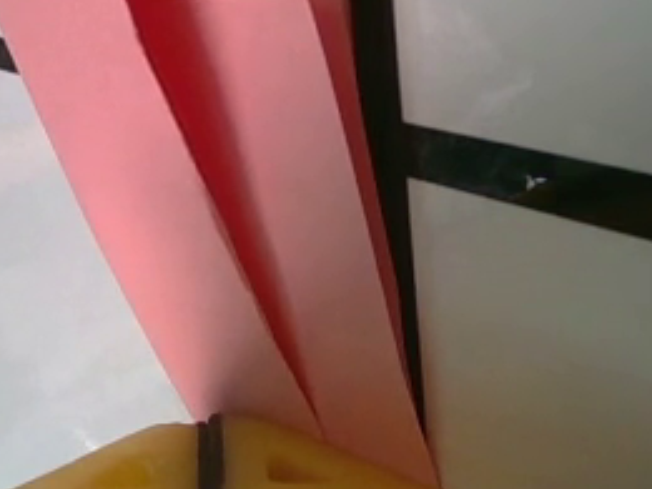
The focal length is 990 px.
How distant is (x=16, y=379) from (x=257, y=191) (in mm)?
77

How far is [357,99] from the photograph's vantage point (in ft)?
0.23

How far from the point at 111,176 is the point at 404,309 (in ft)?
0.11

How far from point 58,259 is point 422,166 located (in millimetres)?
61

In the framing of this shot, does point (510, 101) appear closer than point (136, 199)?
Yes

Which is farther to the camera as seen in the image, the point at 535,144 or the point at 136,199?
the point at 136,199

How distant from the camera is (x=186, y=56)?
0.08 m

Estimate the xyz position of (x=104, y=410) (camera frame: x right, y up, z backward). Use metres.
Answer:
(-0.027, -0.020, -0.122)

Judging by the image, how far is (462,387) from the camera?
0.07 m

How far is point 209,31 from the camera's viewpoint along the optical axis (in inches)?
2.90

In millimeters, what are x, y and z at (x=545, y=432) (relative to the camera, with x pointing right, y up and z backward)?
(14, -12, -70)

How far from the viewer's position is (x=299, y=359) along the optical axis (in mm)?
84

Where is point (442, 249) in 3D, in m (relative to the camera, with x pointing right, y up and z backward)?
(0.008, 0.000, -0.070)

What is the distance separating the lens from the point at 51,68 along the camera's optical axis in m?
0.09

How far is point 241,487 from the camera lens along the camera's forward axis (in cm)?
7.9

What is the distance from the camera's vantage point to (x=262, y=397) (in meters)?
0.09

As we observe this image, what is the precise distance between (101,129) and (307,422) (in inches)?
1.25

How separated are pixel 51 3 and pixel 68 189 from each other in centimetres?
2.6

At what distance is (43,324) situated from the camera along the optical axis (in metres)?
0.13

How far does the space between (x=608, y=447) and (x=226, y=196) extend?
0.03 metres

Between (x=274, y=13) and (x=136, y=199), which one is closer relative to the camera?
(x=274, y=13)
